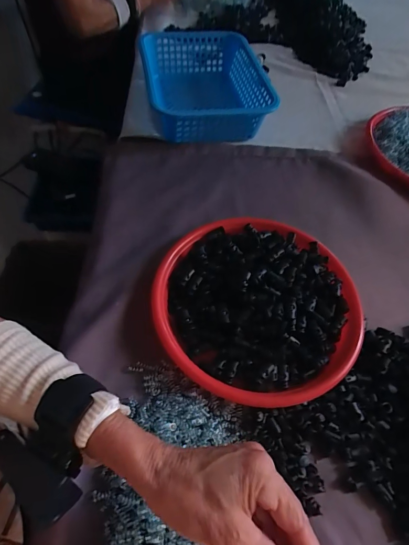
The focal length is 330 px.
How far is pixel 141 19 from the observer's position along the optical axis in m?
0.90

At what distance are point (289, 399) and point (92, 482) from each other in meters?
0.21

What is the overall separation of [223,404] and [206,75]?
724 millimetres

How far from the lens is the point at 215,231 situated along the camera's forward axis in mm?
474

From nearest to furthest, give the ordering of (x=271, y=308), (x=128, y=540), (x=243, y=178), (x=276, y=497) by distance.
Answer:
1. (x=276, y=497)
2. (x=128, y=540)
3. (x=271, y=308)
4. (x=243, y=178)

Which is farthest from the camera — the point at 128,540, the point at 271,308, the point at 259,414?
the point at 271,308

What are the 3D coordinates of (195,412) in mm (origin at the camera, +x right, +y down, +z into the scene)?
(-9, 146, 349)

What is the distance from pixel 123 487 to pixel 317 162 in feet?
1.84

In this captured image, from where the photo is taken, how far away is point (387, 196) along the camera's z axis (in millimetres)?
573

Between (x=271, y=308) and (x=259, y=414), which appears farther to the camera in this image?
(x=271, y=308)

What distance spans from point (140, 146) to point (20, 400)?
493 millimetres

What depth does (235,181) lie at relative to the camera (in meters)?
0.56

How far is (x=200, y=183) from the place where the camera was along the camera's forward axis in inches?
21.89

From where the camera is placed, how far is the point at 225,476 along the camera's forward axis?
0.21m

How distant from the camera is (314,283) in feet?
1.42

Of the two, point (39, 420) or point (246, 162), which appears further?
point (246, 162)

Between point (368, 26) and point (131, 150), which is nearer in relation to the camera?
point (131, 150)

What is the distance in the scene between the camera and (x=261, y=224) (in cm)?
47.9

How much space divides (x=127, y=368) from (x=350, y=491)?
0.26 meters

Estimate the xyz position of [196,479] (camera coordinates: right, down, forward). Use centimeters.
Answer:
(-0.5, 13.2, 21.3)

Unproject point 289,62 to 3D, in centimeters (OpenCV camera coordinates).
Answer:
(20.5, -50.9, 80.7)

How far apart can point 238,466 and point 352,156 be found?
1.904 feet

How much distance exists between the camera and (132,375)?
38.0 centimetres
